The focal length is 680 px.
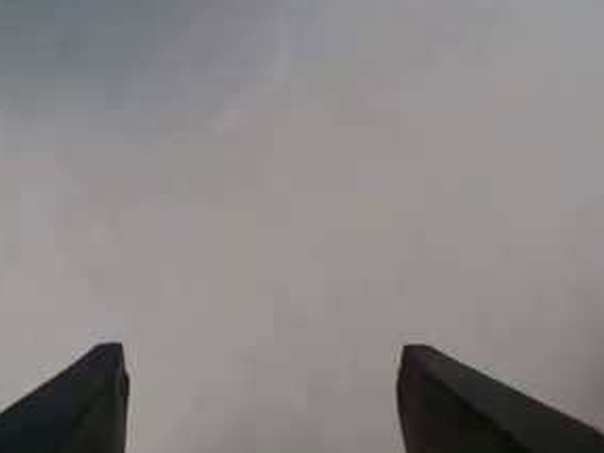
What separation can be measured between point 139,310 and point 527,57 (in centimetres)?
14.9

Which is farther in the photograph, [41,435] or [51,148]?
[51,148]

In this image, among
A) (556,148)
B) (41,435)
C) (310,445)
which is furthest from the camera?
(556,148)

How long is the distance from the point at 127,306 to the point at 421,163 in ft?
0.332

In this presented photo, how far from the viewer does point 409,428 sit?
10.3 cm

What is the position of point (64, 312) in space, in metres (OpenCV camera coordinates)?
(-0.071, 0.026, 0.195)

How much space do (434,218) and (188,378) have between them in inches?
3.49

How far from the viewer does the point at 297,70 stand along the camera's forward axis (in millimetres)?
228

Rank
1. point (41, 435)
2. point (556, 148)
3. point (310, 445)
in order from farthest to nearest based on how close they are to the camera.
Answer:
point (556, 148), point (310, 445), point (41, 435)

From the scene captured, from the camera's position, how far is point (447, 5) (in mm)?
240

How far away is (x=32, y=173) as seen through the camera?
0.209 meters

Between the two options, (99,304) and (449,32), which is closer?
(99,304)

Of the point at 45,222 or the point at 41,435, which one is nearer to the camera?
the point at 41,435

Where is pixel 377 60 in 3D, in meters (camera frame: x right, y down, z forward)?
(0.023, -0.054, 0.232)

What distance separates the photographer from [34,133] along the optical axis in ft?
0.701

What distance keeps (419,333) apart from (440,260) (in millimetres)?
24

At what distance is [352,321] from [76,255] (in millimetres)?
85

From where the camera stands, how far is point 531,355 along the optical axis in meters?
0.205

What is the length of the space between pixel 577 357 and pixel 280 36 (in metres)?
0.134

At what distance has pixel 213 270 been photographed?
8.03 inches

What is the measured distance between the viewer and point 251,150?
218 mm

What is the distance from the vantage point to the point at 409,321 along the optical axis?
20.5 cm

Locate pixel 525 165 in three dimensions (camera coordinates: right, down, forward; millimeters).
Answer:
(67, -18, 225)
